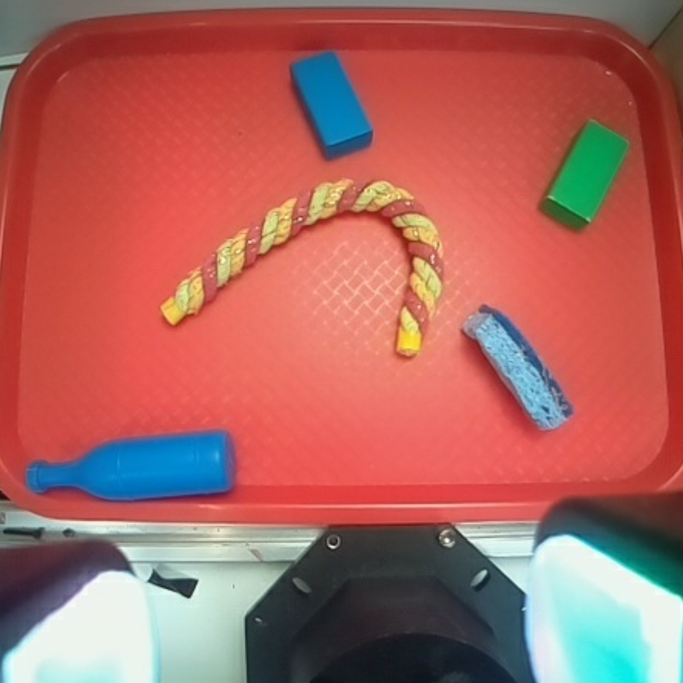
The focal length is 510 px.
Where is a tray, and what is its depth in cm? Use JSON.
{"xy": [0, 298], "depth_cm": 28.8}
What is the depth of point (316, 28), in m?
0.304
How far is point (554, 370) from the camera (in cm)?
29.2
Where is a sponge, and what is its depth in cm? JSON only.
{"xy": [518, 369], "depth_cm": 26.6}
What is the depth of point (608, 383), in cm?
29.2
